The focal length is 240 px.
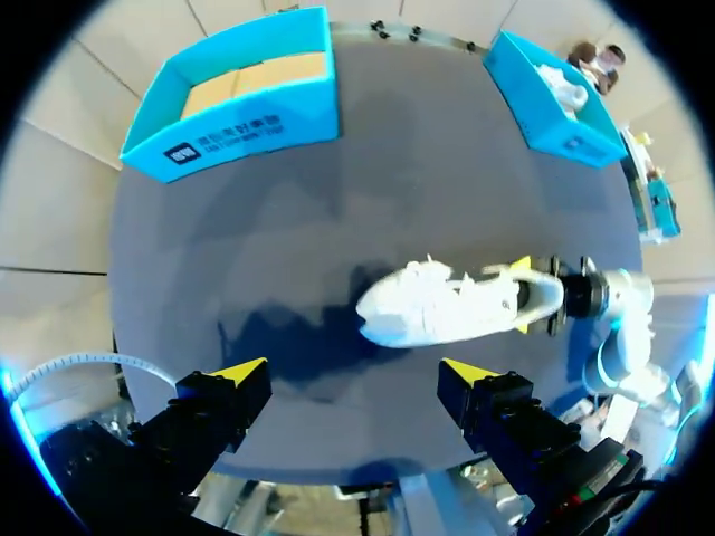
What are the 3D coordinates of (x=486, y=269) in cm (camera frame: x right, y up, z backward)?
(20.3, 0.5, -32.7)

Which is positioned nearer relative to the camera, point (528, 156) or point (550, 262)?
point (550, 262)

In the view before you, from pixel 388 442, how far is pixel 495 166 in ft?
1.748

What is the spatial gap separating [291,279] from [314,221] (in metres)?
0.093

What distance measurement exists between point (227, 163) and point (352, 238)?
10.57 inches

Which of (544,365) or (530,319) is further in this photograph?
(544,365)

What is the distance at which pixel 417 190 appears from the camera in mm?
348

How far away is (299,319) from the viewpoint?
1.108ft

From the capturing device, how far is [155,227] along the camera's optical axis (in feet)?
1.114

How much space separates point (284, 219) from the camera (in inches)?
13.51

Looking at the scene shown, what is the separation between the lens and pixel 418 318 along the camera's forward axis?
0.866 ft

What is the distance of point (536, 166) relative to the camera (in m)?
0.355

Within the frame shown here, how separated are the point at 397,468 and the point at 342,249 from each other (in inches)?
16.29

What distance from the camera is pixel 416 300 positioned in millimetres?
267

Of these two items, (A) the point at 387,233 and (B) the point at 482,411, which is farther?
(A) the point at 387,233

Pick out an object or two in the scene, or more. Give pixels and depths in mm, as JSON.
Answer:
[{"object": "shoe", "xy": [447, 309], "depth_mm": 262}]

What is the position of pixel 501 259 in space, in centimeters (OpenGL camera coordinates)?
(24.5, 2.3, -34.5)

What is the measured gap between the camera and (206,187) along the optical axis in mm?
344
